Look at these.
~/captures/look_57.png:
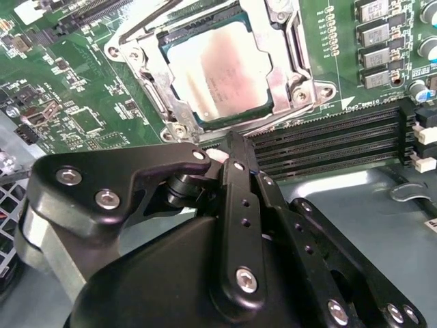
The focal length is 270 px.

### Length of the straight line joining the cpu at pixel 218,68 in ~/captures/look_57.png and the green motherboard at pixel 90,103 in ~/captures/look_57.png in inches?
~3.3 in

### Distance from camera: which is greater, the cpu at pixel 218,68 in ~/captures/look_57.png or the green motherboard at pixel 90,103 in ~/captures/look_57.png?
The green motherboard

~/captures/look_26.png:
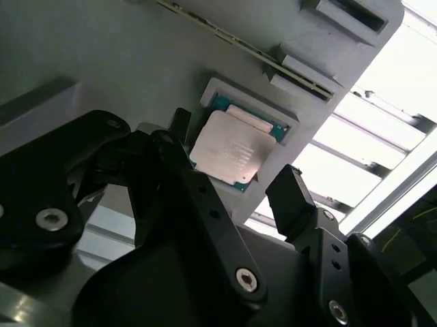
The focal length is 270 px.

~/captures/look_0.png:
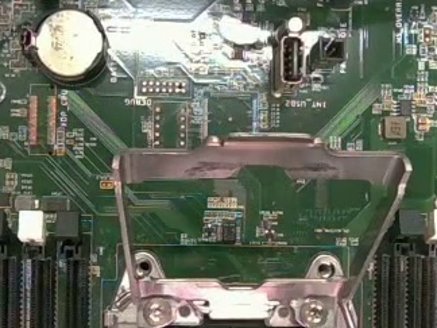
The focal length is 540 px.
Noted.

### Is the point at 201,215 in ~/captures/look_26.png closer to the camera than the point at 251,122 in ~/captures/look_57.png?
Yes

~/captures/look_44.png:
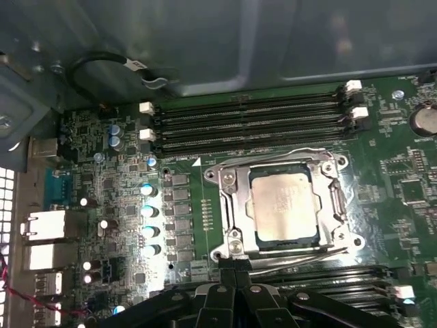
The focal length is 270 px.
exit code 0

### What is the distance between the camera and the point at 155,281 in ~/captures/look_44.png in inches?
~7.2 in

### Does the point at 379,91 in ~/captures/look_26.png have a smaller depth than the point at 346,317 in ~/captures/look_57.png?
No

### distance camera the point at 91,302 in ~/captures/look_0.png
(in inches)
~6.3 in

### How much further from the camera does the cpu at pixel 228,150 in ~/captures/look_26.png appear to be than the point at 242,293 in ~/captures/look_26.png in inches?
~4.2 in

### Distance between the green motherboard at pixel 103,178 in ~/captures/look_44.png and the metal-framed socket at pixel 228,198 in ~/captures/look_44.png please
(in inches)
~3.8 in

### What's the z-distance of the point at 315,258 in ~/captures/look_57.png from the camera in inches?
~3.2 in

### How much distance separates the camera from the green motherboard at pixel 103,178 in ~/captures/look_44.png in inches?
~7.9 in

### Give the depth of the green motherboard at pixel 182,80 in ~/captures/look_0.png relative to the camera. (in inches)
~6.7 in

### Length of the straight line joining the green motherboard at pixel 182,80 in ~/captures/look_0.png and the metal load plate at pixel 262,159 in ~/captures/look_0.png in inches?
~1.4 in

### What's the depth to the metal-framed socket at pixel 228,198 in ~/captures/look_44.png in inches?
~7.4 in

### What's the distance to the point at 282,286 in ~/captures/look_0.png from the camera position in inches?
~6.4 in

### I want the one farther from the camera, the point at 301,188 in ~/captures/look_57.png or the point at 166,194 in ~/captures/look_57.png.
The point at 301,188 in ~/captures/look_57.png

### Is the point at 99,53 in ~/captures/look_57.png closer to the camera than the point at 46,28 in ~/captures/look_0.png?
Yes

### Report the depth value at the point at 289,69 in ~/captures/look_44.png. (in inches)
~7.6 in

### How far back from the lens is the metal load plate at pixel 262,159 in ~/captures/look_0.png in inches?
~6.6 in

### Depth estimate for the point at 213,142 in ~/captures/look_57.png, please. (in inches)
~6.6 in

